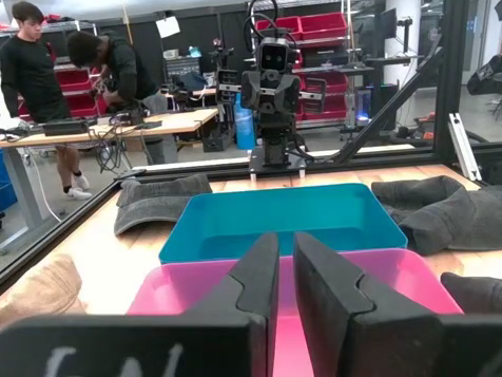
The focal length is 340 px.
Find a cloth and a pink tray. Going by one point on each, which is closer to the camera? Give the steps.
Cloth: at (153, 202), depth ≈ 63.0 cm
Pink tray: at (179, 282), depth ≈ 34.7 cm
Depths: 34.7 < 63.0
Closer: pink tray
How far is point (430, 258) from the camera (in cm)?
43.6
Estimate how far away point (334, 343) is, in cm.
6.9
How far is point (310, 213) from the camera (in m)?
0.538
